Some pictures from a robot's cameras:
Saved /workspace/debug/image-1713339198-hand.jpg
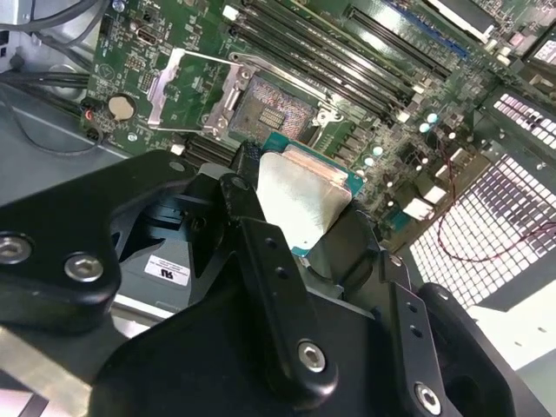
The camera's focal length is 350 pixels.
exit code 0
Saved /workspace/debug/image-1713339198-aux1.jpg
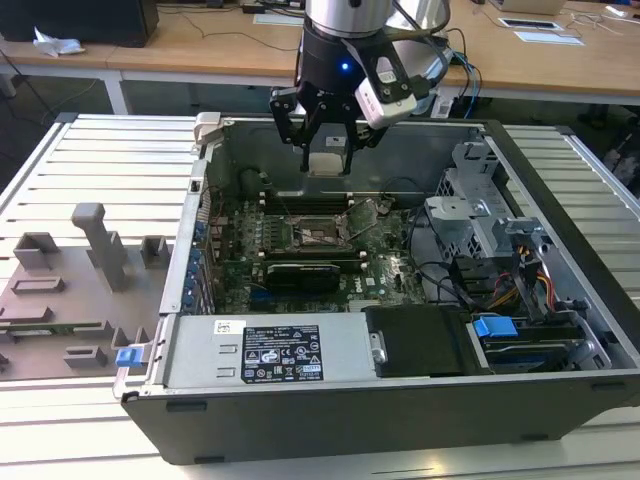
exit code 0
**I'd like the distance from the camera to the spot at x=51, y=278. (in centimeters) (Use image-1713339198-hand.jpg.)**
5.5 centimetres, roughly.

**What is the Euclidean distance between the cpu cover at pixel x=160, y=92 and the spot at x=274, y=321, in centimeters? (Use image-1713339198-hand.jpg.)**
Straight line: 20.5 centimetres.

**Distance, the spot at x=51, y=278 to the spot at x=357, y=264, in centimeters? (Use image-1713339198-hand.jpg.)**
The distance is about 9.8 centimetres.

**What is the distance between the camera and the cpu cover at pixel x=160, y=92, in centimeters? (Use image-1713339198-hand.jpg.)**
Around 22.8 centimetres.

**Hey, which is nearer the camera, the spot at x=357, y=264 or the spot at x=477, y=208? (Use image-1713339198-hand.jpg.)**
The spot at x=357, y=264, by the look of it.

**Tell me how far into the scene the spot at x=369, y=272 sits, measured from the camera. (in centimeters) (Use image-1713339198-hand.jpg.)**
Somewhere near 11.8 centimetres.

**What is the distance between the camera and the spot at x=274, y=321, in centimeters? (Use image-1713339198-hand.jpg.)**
It's 6.5 centimetres away.

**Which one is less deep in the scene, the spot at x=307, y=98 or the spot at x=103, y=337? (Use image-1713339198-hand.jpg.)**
the spot at x=103, y=337

